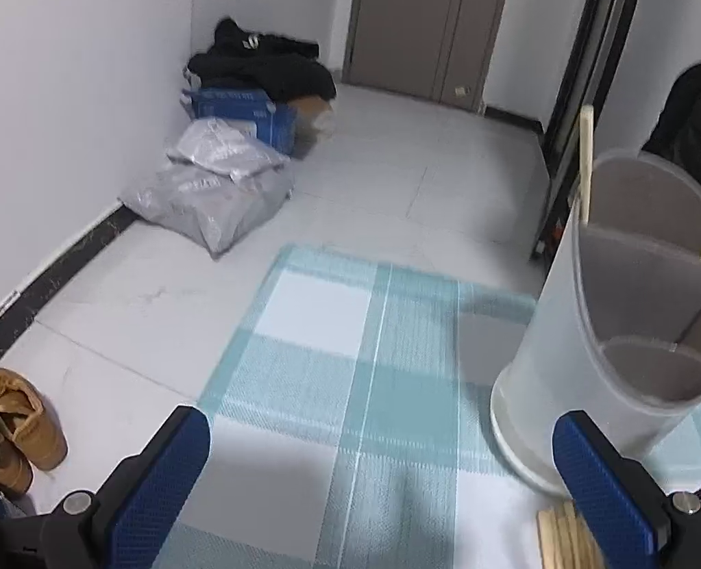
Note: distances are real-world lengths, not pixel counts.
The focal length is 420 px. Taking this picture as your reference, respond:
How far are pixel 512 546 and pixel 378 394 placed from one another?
5.05 inches

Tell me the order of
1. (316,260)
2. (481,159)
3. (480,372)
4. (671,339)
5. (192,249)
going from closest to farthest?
1. (671,339)
2. (480,372)
3. (316,260)
4. (192,249)
5. (481,159)

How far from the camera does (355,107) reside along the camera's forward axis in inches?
82.23

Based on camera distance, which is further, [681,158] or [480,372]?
[681,158]

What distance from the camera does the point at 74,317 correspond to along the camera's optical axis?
0.810 meters

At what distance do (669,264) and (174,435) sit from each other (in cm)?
22.9

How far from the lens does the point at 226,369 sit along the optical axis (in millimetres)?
263

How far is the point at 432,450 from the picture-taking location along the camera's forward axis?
9.32 inches

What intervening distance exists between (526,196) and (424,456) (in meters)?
1.507

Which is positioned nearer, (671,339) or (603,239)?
(603,239)

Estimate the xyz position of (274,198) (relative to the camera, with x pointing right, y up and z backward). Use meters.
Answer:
(-0.214, 0.240, -1.158)

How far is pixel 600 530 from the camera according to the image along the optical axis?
0.069m

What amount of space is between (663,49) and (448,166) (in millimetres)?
1013

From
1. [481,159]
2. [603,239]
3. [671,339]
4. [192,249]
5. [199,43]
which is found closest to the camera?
[603,239]

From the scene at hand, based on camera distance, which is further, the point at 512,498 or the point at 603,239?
the point at 512,498

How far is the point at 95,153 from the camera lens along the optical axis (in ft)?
2.894

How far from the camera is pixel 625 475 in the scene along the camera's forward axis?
68 mm

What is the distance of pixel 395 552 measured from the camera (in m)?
0.186

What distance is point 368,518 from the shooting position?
0.200 meters

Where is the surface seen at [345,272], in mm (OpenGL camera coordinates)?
(-4, 10, -357)

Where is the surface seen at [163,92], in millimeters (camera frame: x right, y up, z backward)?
(-551, 559, -1057)

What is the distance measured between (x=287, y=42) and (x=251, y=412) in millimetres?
1334

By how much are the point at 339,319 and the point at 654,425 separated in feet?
0.732
